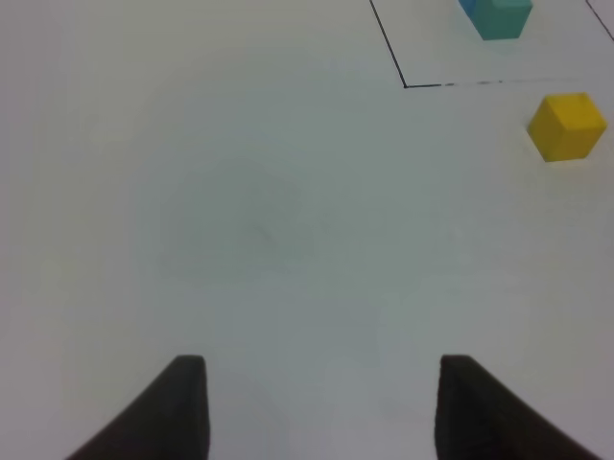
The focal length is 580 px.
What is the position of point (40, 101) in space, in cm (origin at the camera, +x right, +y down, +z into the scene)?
(-20.0, -9.5, 44.4)

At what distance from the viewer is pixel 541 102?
429 millimetres

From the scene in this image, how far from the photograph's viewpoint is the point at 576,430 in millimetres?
310

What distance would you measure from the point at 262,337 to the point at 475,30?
1.181 ft

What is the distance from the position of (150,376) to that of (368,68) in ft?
1.003

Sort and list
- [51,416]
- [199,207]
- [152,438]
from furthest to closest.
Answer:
[199,207], [51,416], [152,438]

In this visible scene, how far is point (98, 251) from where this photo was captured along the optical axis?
0.364m

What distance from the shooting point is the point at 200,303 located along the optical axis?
0.346 metres

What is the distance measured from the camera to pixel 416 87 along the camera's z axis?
0.477 meters

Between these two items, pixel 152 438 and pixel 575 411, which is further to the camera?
pixel 575 411

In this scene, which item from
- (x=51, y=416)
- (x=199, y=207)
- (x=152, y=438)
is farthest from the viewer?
(x=199, y=207)

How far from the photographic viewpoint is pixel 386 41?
0.513 meters

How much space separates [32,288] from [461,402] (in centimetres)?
30.8

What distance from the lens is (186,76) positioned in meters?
0.472

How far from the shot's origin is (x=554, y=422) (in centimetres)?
31.2

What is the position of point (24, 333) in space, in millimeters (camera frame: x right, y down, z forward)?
(-157, 59, 328)

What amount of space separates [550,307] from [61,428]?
28.2 centimetres

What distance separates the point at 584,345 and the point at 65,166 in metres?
0.351

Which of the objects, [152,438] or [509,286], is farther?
[509,286]

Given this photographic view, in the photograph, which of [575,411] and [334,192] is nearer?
[575,411]

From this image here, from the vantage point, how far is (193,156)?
16.46 inches

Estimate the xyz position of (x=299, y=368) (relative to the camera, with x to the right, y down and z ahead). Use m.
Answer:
(-0.003, 0.078, 0.323)

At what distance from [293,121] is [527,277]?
0.202m
